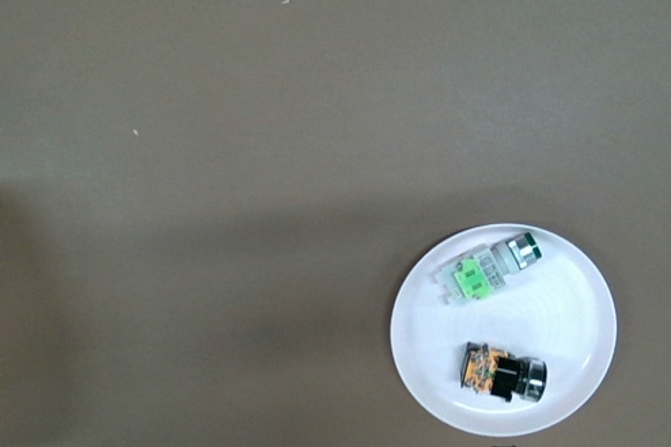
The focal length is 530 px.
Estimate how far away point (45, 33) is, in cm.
43.7
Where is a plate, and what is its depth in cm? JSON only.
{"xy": [553, 313], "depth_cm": 44.3}
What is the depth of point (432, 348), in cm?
45.9
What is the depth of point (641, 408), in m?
0.454
